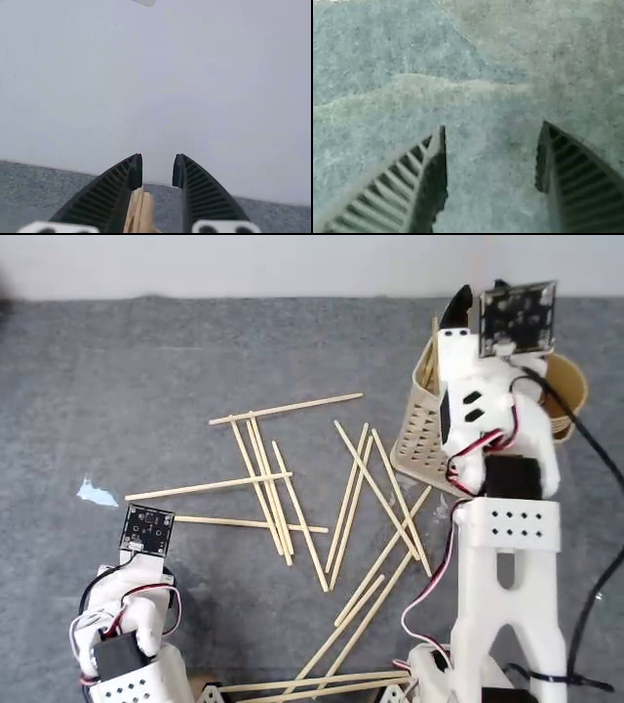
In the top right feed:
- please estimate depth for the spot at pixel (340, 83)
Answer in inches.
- 6.8 in
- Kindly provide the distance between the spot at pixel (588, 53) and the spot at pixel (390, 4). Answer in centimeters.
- 7.4 cm
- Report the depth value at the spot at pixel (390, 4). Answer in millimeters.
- 167 mm
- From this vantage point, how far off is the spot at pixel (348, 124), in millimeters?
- 169 mm
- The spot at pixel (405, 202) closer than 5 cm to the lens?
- no
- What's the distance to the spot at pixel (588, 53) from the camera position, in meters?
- 0.142 m
